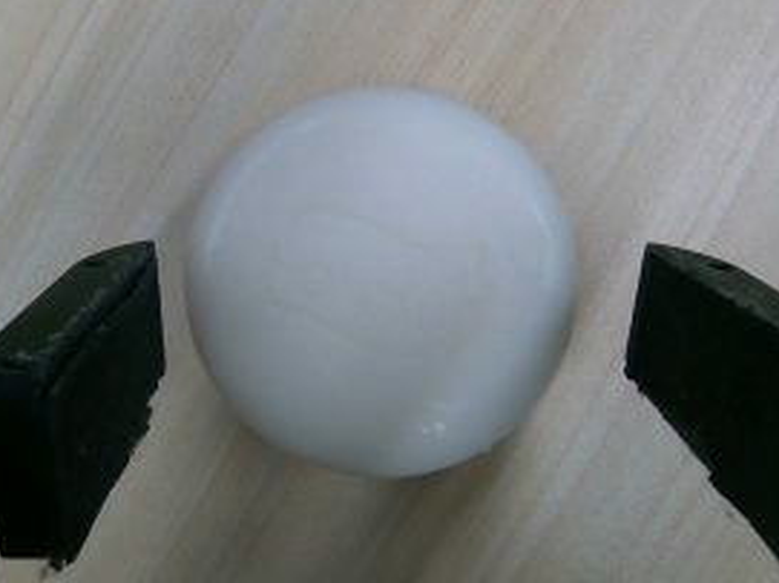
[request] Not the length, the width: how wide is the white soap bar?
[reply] 6.1cm.
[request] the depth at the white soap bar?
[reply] 9.6cm.
